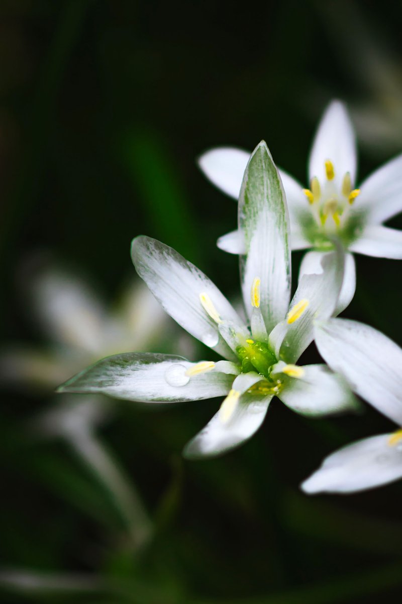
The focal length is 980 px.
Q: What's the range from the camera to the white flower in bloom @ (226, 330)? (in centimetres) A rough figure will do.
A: Its depth is about 10 cm.
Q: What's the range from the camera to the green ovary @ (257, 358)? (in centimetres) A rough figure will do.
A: Its depth is about 10 cm.
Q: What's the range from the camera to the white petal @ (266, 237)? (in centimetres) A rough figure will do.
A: Its depth is about 10 cm.
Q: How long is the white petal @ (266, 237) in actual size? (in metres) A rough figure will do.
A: About 0.02 m, I think.
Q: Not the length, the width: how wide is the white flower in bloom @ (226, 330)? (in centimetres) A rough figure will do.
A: Just about 3 cm.
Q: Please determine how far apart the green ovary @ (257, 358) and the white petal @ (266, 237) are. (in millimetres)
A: Roughly 13 mm in a straight line.
